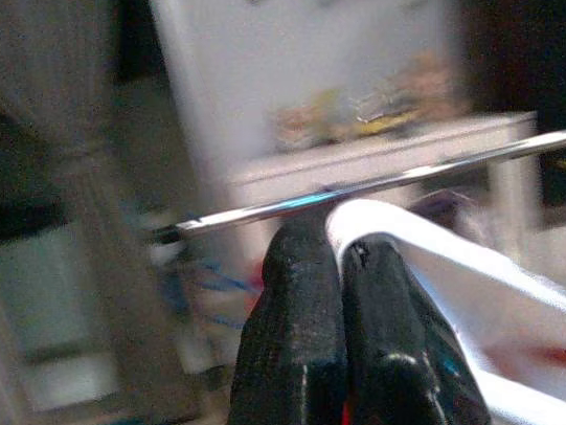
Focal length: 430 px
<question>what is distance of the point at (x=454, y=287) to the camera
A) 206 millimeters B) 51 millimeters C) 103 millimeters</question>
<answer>C) 103 millimeters</answer>
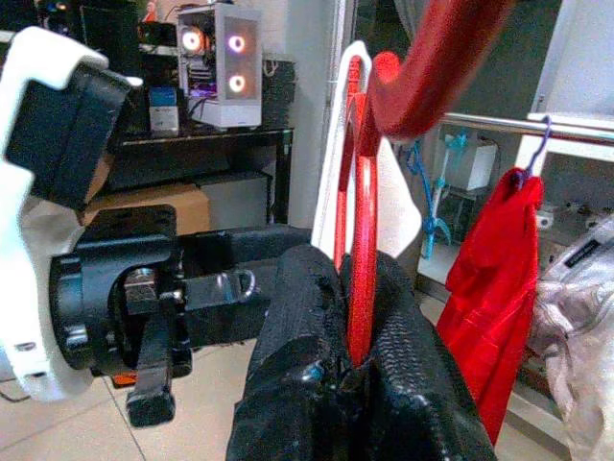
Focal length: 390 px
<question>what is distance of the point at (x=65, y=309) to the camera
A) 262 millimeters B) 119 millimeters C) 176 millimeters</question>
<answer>B) 119 millimeters</answer>
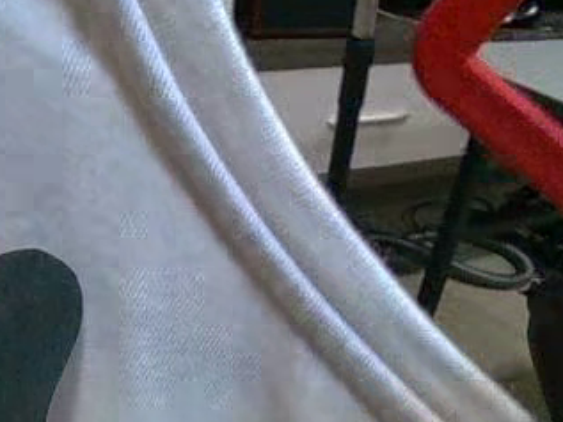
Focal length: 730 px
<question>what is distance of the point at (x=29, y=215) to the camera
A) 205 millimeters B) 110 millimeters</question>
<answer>B) 110 millimeters</answer>
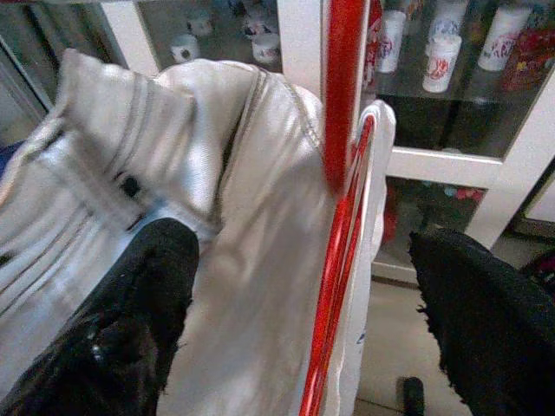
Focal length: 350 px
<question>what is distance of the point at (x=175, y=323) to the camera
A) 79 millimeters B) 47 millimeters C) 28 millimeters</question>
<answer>A) 79 millimeters</answer>
